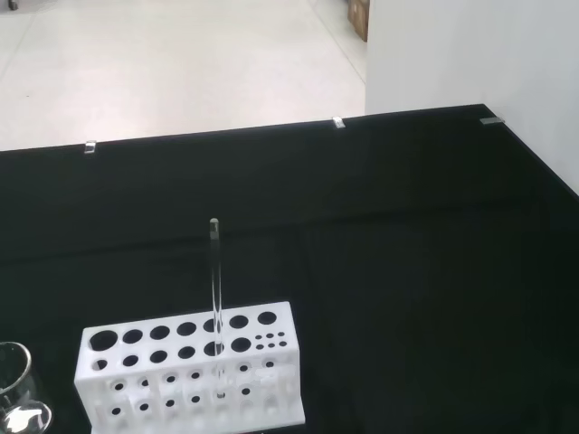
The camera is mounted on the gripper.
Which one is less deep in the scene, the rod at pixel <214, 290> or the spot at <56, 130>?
rod at pixel <214, 290>
